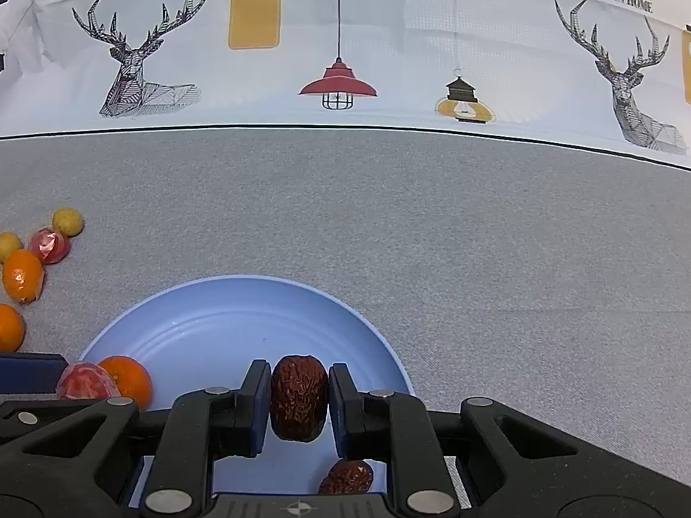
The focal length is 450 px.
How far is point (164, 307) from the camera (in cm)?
27.0
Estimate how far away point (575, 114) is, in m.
0.425
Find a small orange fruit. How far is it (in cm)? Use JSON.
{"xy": [22, 271], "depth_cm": 28.9}
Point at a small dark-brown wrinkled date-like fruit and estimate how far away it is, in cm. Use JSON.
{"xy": [299, 378], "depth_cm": 12.7}
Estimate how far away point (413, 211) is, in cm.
34.2
